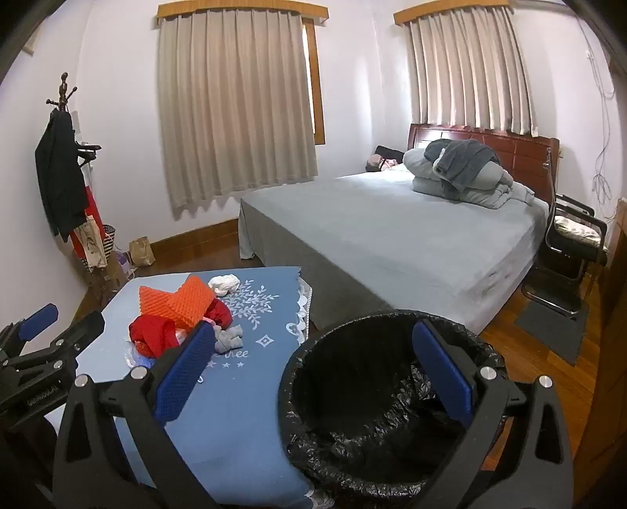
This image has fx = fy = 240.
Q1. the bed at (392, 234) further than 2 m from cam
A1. Nope.

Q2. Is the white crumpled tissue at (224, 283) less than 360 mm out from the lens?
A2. Nope.

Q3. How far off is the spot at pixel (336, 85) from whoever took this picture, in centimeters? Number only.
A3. 229.5

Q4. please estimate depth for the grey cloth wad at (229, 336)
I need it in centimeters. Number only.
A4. 39.0

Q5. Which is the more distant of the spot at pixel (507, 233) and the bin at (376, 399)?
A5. spot at pixel (507, 233)

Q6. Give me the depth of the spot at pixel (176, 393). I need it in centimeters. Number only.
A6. 7.0

